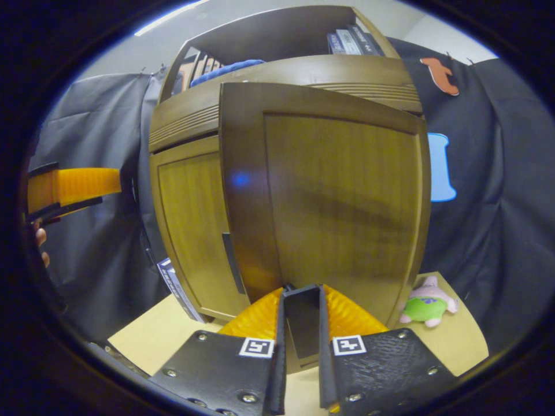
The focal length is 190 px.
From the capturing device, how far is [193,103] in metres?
0.28

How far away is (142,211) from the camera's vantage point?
654mm

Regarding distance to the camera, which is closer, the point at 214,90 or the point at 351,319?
the point at 351,319

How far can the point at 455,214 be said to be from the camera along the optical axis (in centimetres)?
51.7

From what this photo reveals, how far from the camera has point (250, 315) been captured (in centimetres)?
9.8

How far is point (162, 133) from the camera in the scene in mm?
306

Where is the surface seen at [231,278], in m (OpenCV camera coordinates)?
(-0.099, 0.164, 0.355)

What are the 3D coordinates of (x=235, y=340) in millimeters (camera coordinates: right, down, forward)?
(-23, 70, 66)

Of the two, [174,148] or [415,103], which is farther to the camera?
[174,148]

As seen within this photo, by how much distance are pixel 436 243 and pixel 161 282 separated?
1.28 metres

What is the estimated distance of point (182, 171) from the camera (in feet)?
1.03

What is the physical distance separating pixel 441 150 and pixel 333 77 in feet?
2.04

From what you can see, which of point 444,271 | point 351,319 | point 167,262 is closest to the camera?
point 351,319

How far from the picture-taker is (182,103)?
285 mm

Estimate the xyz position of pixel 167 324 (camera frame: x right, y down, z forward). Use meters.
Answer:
(-0.433, 0.479, 0.468)

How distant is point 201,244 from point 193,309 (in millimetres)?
329

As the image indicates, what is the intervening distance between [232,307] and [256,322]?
380mm

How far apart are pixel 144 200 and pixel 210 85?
0.61 m

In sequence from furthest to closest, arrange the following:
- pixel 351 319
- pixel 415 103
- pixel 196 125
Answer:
pixel 196 125
pixel 415 103
pixel 351 319

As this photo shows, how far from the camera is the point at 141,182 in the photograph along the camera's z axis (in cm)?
62.8

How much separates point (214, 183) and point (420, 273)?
3.142ft

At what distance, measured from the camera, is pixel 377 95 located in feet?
0.64

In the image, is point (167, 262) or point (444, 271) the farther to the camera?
point (444, 271)
